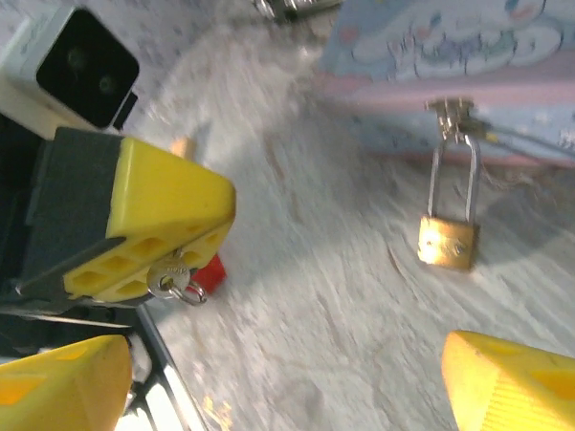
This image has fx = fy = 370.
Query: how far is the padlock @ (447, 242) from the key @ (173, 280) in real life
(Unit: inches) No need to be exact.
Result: 6 inches
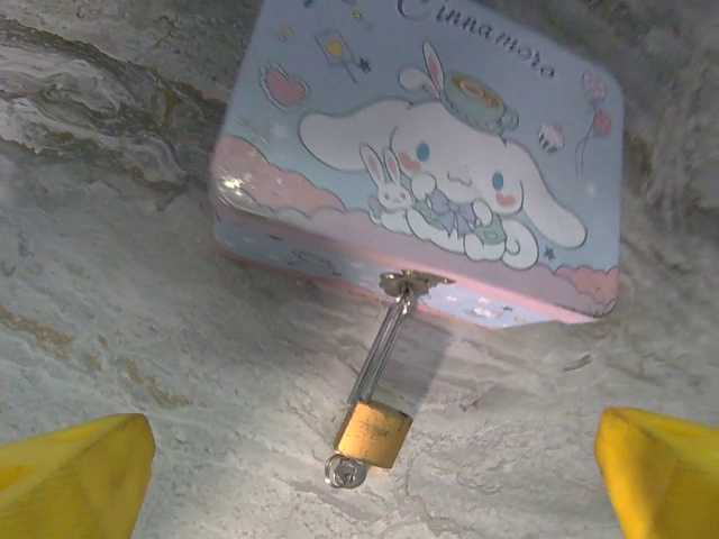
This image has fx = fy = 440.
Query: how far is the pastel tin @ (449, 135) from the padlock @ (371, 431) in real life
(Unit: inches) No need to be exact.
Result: 5 inches
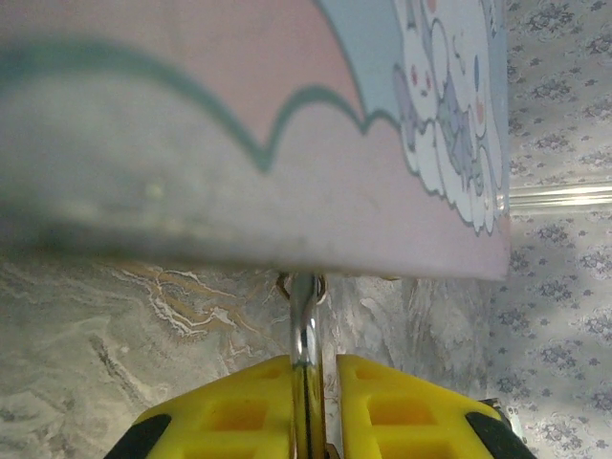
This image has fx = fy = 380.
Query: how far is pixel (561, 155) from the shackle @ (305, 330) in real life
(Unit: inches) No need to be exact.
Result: 29 inches
